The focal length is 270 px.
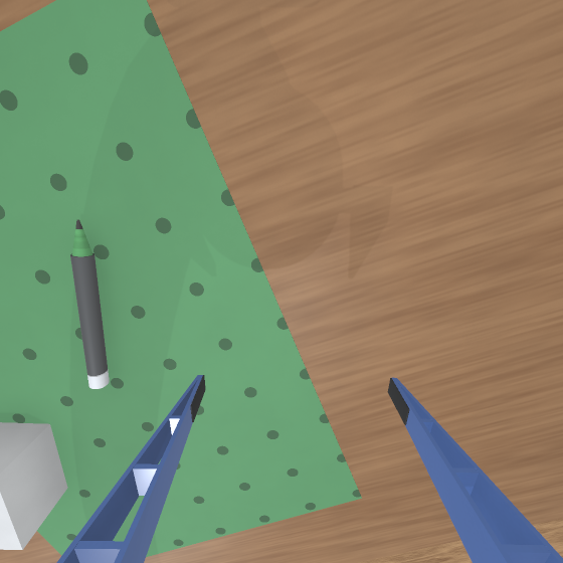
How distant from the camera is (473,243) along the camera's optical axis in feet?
0.640

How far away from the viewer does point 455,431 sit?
249 millimetres

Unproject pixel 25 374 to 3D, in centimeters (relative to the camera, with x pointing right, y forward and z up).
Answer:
(-21.6, 22.8, -7.9)

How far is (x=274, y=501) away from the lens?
27.5 cm

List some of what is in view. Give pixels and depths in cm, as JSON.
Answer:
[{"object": "marker", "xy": [89, 310], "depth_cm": 19.6}, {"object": "block", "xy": [27, 481], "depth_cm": 22.3}]

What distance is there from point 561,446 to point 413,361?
181 millimetres

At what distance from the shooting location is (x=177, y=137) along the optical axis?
17.3 cm

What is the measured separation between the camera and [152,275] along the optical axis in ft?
0.660

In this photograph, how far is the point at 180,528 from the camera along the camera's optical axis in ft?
0.944

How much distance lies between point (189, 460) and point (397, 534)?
241 millimetres

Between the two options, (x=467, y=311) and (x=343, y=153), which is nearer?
(x=343, y=153)

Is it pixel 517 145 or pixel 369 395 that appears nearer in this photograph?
pixel 517 145

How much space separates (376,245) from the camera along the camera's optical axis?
0.641ft

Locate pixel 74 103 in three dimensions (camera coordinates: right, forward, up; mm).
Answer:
(-128, 167, 111)

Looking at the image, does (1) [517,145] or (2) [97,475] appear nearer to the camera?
(1) [517,145]

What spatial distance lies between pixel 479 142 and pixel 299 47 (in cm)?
12.8

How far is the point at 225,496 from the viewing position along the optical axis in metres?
0.273

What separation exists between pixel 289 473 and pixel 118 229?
0.872ft
